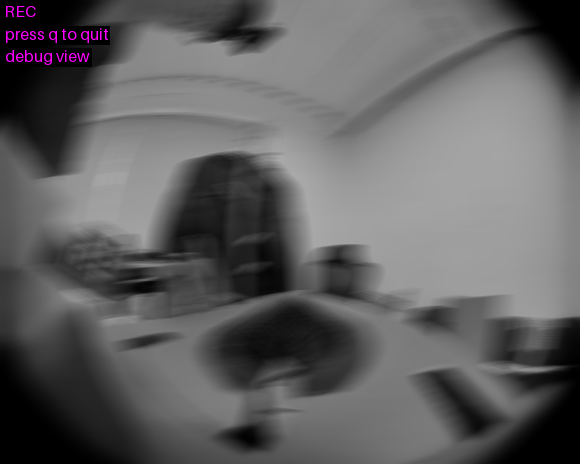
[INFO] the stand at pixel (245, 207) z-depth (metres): 0.52
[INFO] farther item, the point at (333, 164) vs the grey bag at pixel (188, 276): point at (333, 164)
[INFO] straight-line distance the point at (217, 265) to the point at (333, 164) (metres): 1.88
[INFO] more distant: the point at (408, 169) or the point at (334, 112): point at (334, 112)
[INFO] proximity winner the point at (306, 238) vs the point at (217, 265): point at (217, 265)
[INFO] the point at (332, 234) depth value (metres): 1.64
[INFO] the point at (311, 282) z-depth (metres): 1.45
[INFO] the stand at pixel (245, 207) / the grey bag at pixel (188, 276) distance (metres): 0.35
